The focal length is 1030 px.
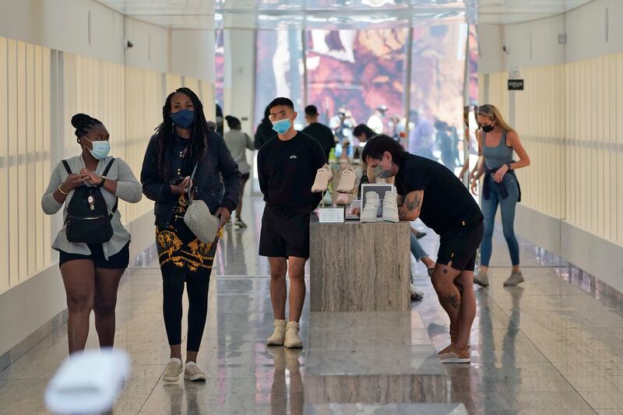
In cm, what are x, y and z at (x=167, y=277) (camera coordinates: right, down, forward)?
(-74, 36, 529)

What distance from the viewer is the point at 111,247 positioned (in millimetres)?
5070

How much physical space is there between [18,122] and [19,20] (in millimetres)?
679

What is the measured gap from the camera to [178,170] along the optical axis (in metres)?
5.28

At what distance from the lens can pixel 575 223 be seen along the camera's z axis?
9617 mm

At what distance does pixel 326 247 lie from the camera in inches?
210

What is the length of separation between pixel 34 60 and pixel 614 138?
4.62 m

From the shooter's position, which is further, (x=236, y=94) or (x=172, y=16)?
(x=236, y=94)

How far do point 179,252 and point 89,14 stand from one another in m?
3.78

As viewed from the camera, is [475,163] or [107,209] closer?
[107,209]

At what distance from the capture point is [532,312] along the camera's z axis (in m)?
7.39

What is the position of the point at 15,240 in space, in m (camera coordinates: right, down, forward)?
(-1.88, 0.21, 6.53)

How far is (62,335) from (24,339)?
521 millimetres

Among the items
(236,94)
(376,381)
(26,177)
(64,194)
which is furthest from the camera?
(236,94)

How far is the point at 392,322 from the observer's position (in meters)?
4.87

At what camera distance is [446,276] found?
18.3 feet

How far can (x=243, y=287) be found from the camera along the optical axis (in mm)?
8703

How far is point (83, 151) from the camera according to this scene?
16.9 ft

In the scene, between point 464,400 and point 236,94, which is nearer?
point 464,400

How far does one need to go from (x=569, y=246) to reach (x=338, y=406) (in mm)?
6080

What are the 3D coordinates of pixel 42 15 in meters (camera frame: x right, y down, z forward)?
(-1.79, -1.28, 6.83)

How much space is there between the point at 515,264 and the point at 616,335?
1962mm

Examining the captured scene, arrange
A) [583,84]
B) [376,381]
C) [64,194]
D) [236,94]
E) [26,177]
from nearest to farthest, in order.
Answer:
1. [376,381]
2. [64,194]
3. [26,177]
4. [583,84]
5. [236,94]
